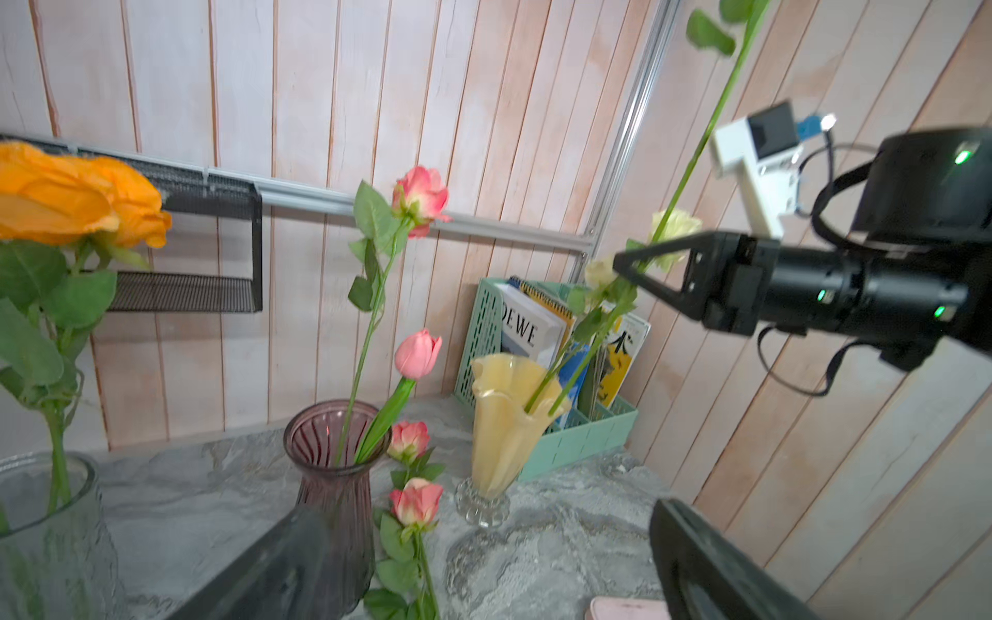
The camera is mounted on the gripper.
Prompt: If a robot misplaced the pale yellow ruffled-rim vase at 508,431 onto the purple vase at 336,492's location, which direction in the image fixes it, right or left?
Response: Right

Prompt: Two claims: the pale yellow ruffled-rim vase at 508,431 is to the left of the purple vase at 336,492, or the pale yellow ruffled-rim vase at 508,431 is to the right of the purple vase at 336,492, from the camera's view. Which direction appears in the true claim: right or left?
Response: Right

